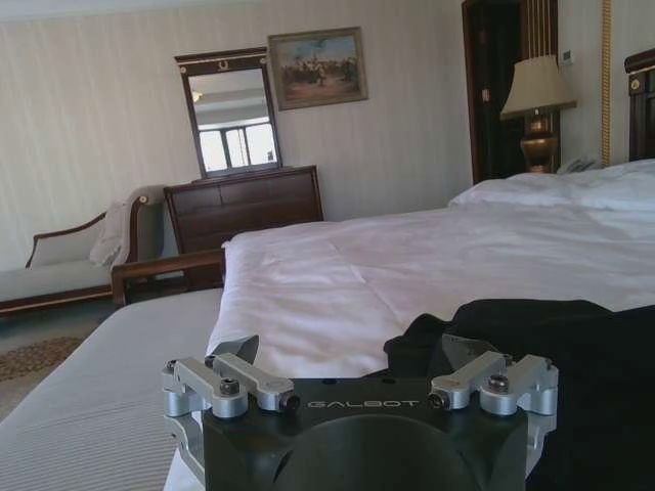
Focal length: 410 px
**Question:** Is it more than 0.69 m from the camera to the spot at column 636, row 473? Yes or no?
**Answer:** No.

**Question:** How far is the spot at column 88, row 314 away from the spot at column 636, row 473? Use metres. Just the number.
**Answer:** 3.47

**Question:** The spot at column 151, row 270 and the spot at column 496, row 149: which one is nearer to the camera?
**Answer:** spot at column 151, row 270

